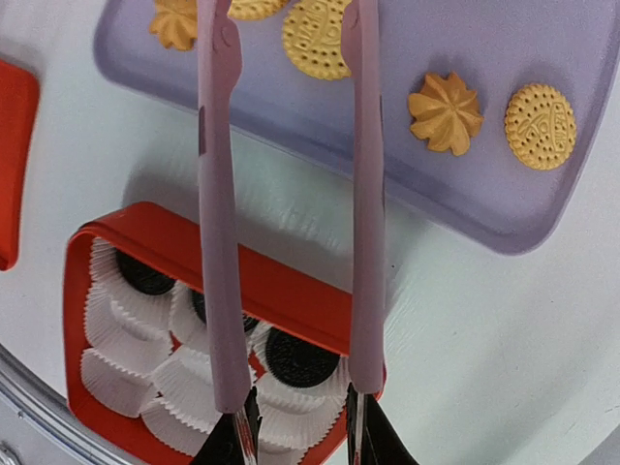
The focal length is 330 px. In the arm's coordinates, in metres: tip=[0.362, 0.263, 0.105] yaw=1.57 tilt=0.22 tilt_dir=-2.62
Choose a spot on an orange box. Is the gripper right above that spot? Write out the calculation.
Orange box: at (281, 295)
Where the gripper would land: (318, 285)
Offset right in the picture: about -0.017 m
Offset up in the picture: about 0.002 m
Picture right, in the arm's axes = (cos(yaw), sin(yaw)) = (cos(1.57), sin(1.57)) = (0.001, 1.000)
Picture up, in the arm's axes = (-sin(yaw), cos(yaw)) = (-1.000, 0.001)
Move = offset right * picture right + offset up * picture up = -0.017 * (0.001, 1.000) + 0.002 * (-1.000, 0.001) = (-0.002, -0.017) m
Target = tip + move = (0.362, 0.263) + (-0.002, -0.017) = (0.360, 0.246) m
Distance to move = sqrt((-0.002)^2 + (-0.017)^2) = 0.017 m
Lined up (within 0.02 m)? 0.017 < 0.02, so yes
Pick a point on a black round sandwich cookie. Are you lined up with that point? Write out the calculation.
Black round sandwich cookie: at (297, 363)
Where the gripper would land: (318, 285)
Offset right in the picture: about -0.011 m
Offset up in the picture: about -0.049 m
Picture right, in the arm's axes = (cos(yaw), sin(yaw)) = (cos(1.57), sin(1.57)) = (0.001, 1.000)
Picture up, in the arm's axes = (-sin(yaw), cos(yaw)) = (-1.000, 0.001)
Move = offset right * picture right + offset up * picture up = -0.011 * (0.001, 1.000) + (-0.049) * (-1.000, 0.001) = (0.049, -0.011) m
Target = tip + move = (0.362, 0.263) + (0.049, -0.011) = (0.411, 0.252) m
Distance to move = sqrt(0.049^2 + (-0.011)^2) = 0.050 m
Lined up (within 0.02 m)? 0.050 >= 0.02, so no
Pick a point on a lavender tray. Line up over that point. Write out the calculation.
Lavender tray: at (505, 46)
Where the gripper would land: (318, 285)
Offset right in the picture: about 0.106 m
Offset up in the picture: about 0.137 m
Picture right, in the arm's axes = (cos(yaw), sin(yaw)) = (cos(1.57), sin(1.57)) = (0.001, 1.000)
Picture up, in the arm's axes = (-sin(yaw), cos(yaw)) = (-1.000, 0.001)
Move = offset right * picture right + offset up * picture up = 0.106 * (0.001, 1.000) + 0.137 * (-1.000, 0.001) = (-0.137, 0.106) m
Target = tip + move = (0.362, 0.263) + (-0.137, 0.106) = (0.225, 0.369) m
Distance to move = sqrt((-0.137)^2 + 0.106^2) = 0.173 m
Lined up already (within 0.02 m)? 0.173 >= 0.02, so no
